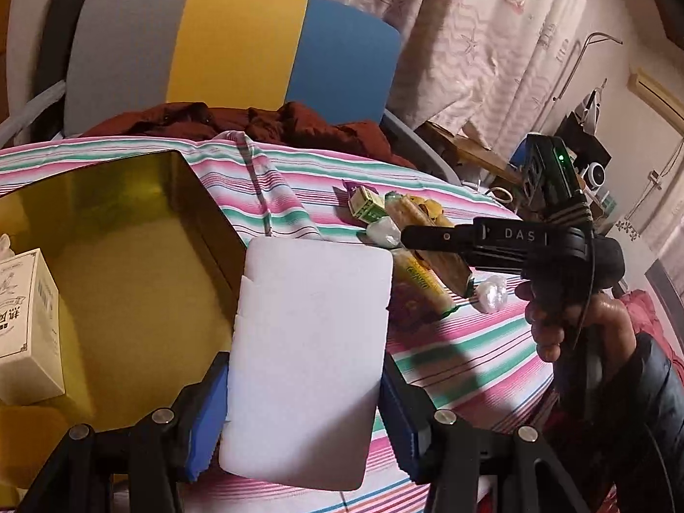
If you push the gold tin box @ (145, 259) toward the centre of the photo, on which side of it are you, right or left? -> Left
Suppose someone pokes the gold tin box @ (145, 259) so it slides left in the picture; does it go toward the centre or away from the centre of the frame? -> Away from the centre
